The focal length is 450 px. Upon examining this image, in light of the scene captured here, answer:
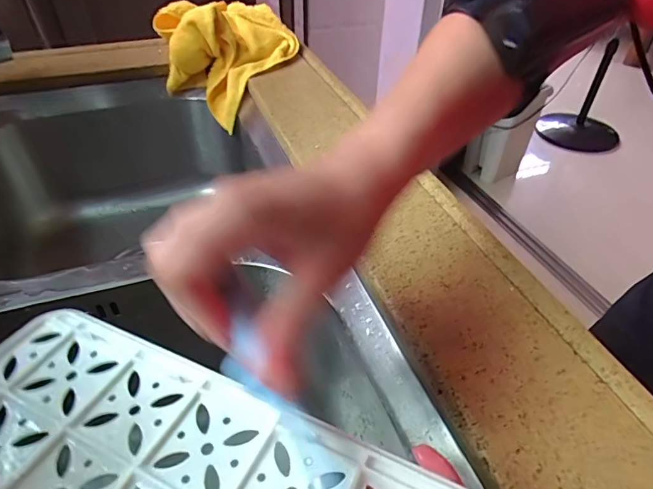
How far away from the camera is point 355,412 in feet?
1.025

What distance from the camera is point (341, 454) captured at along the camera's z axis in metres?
0.171

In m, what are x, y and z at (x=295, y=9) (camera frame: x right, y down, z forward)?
(-0.086, -0.645, 1.280)

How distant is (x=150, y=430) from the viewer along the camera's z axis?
183 mm

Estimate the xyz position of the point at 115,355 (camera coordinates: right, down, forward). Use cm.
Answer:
(-10.1, 5.3, 21.1)

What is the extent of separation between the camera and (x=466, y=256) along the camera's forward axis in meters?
0.313

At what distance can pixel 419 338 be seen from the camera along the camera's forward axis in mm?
260

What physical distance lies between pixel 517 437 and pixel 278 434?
4.66 inches

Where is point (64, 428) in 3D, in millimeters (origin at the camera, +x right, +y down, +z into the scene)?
(-109, 77, 183)

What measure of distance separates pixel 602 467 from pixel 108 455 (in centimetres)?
21.9

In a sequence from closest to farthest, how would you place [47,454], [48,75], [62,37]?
1. [47,454]
2. [48,75]
3. [62,37]

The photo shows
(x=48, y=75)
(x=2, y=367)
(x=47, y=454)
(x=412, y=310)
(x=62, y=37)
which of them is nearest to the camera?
(x=47, y=454)

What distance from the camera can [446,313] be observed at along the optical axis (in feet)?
0.895

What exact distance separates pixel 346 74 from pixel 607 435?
4.822 feet

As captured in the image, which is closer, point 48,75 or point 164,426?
point 164,426

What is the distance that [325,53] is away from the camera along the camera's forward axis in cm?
139.7

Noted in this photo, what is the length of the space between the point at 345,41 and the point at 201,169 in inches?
40.53

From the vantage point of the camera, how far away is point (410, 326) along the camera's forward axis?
26.6cm

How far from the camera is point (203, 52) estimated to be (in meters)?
0.557

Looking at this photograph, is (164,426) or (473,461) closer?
(164,426)

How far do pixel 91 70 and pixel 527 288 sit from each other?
0.548m

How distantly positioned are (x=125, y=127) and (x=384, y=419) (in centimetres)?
49.1

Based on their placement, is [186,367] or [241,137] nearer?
[186,367]
